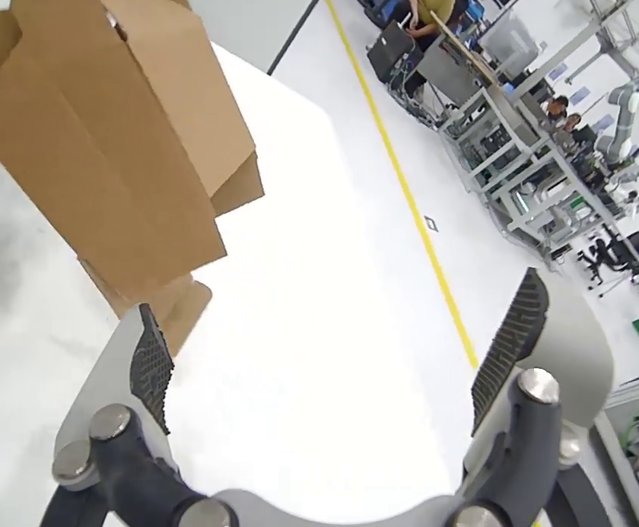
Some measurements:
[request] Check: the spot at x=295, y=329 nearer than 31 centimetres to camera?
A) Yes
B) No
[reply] B
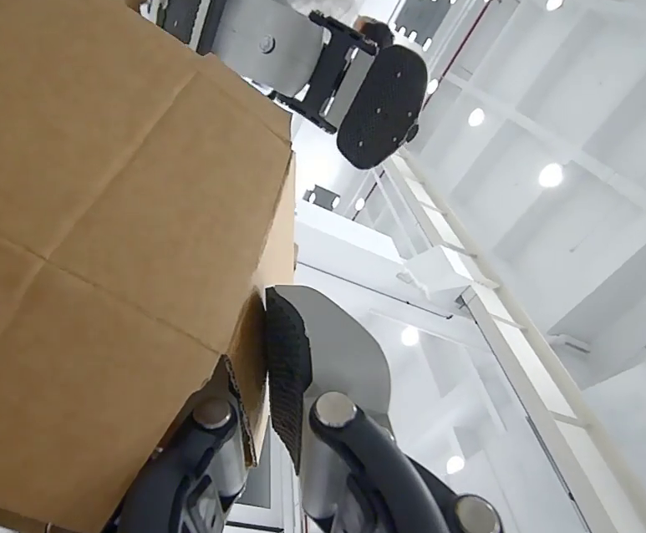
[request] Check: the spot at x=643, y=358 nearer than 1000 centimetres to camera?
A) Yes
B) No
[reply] A
